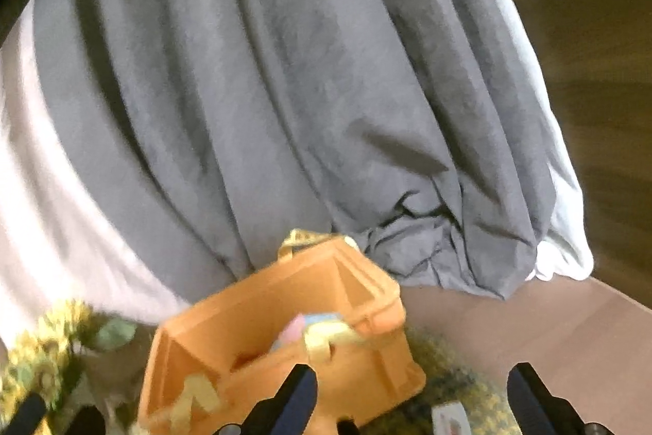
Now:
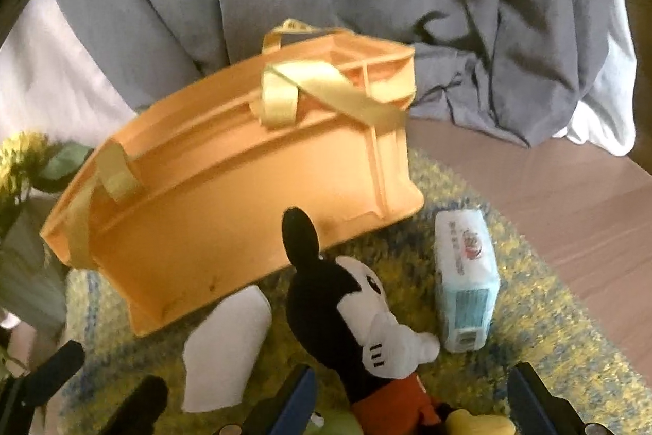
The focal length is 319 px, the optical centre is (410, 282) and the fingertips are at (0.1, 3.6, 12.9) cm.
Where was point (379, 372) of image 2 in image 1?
out of view
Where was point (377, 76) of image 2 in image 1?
[377, 312]
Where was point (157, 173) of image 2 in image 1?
[240, 398]
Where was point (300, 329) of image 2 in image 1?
out of view
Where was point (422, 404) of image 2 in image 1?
out of view
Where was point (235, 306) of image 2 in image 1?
out of view
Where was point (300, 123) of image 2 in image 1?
[333, 357]
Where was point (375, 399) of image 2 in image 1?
out of view
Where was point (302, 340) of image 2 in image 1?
out of view
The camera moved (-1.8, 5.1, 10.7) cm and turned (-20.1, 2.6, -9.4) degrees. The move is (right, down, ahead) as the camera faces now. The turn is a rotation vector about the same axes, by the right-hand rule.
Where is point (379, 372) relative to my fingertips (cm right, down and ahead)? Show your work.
Match in image 1: out of view, so can't triangulate
Depth by eye: about 11.2 cm
Right of the camera = (x - centre x) * depth / focal length = (379 - 410) * 11.2 / 319 = -1.1 cm
Down from the camera = (y - centre y) * depth / focal length = (372 - 282) * 11.2 / 319 = 3.2 cm
Offset = (right, down, depth) - fingertips = (-1.1, 3.2, 11.2) - (0.1, 3.6, 12.9) = (-1.2, -0.4, -1.7) cm
Between the fingers? yes
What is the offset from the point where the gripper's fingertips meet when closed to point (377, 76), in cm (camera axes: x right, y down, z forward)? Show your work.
Match in image 1: (377, 312)
Lens distortion: too large to triangulate
Depth by eye: about 15.9 cm
Right of the camera: about -2.0 cm
Down from the camera: about -12.1 cm
Offset = (right, down, depth) - fingertips = (-2.0, -12.1, 15.9) - (0.1, 3.6, 12.9) = (-2.1, -15.7, 3.0) cm
Between the fingers? no
